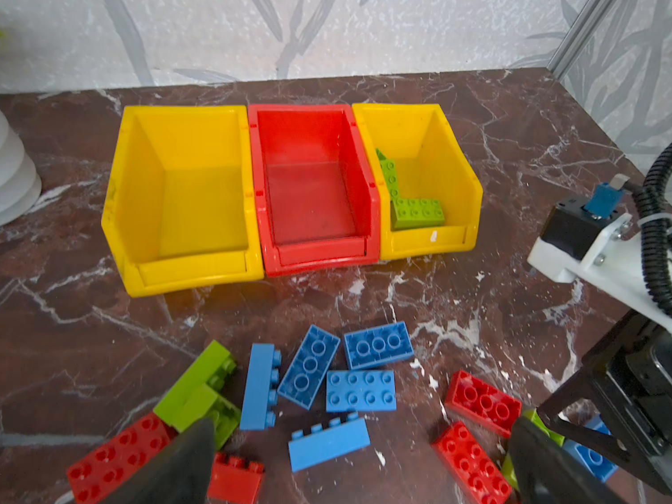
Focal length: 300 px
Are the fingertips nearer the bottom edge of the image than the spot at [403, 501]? no
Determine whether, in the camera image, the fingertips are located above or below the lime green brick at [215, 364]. below
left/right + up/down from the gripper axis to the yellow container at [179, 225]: 0.202 m left, then 0.027 m down
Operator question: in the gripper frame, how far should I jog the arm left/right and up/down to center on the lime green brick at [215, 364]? 0.121 m left, then 0.096 m down
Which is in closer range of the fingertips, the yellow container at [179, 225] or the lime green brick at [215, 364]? the lime green brick
